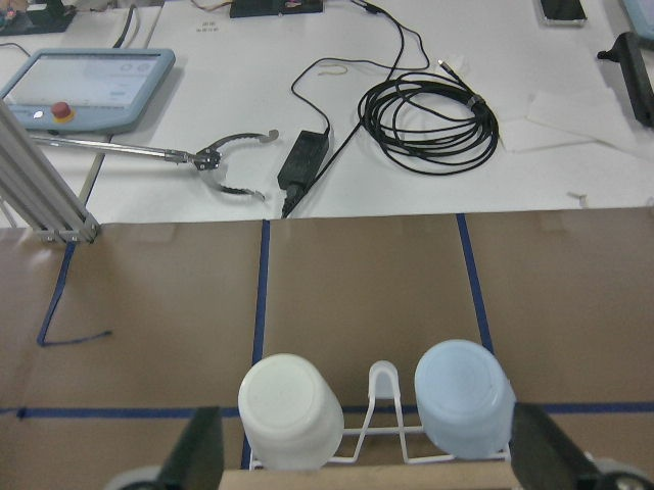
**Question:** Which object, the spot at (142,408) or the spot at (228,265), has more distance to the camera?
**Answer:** The spot at (228,265).

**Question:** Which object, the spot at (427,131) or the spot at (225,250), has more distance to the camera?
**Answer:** The spot at (427,131).

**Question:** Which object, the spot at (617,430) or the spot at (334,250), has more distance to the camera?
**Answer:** The spot at (334,250).

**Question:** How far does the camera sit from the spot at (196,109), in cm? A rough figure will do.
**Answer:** Around 83 cm.

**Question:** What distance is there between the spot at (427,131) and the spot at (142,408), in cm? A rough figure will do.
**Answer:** Around 56 cm.

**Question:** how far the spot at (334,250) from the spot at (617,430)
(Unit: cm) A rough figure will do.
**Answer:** Around 33 cm.

